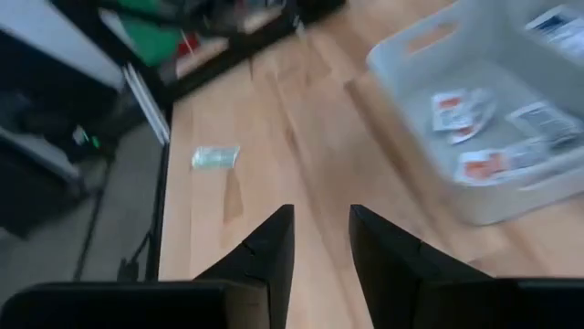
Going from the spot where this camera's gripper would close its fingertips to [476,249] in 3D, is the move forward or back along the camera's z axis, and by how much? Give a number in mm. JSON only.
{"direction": "forward", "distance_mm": 128}

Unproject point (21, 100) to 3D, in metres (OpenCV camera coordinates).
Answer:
(-0.543, -0.125, 0.574)

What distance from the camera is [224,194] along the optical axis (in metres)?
0.408

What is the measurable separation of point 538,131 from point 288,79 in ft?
1.153

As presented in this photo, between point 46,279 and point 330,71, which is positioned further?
point 46,279

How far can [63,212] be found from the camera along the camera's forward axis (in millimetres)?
2399

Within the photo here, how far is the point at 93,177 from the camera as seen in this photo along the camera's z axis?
2.540m

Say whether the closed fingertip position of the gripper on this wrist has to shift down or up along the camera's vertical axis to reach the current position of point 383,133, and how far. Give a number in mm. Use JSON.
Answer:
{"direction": "up", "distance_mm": 55}

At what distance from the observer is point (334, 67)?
465 mm

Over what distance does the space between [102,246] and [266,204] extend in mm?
2000

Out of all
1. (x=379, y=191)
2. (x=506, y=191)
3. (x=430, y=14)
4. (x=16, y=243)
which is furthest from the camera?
(x=16, y=243)

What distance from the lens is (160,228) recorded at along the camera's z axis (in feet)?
1.393

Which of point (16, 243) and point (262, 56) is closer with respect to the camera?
point (262, 56)

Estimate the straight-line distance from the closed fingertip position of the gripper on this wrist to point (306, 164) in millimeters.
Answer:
263

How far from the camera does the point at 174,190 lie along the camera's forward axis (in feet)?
1.519

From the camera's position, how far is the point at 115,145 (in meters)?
0.665

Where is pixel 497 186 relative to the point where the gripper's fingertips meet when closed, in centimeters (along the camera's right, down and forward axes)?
(11.7, -0.4, 7.7)

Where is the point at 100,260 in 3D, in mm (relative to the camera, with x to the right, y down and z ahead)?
(-1213, 590, 1800)

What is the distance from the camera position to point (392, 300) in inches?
2.73

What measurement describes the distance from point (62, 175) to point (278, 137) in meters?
2.797

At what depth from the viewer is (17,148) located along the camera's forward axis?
2.174m

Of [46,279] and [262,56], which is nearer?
[262,56]

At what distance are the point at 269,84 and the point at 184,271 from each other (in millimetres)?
328

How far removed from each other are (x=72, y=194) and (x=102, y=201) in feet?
1.401

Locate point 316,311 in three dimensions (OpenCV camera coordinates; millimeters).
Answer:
(16, 131, 264)

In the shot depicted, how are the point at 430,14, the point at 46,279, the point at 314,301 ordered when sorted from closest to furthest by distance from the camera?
1. the point at 314,301
2. the point at 430,14
3. the point at 46,279

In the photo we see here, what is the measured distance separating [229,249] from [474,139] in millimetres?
290
